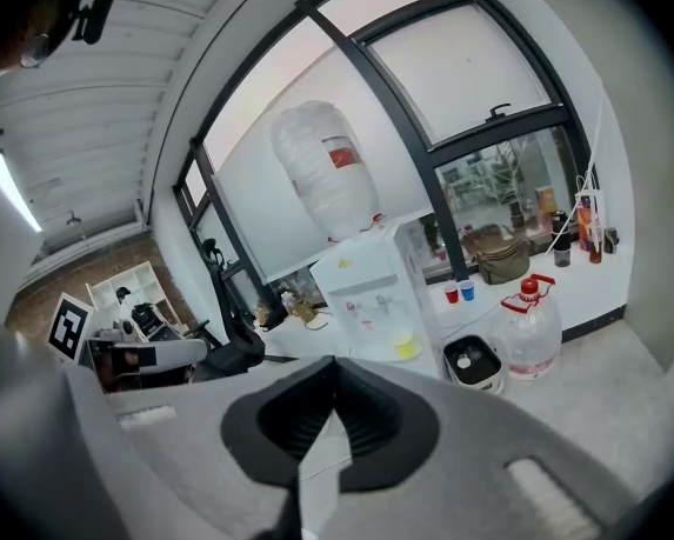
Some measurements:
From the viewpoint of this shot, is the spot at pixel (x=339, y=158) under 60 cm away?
Yes

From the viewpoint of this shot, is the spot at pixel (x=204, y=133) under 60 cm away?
No

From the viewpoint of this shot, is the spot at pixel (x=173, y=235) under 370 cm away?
Yes

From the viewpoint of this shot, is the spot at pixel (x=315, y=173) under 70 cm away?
Yes

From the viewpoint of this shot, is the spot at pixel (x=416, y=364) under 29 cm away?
No

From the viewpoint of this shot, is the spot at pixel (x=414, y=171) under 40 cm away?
No

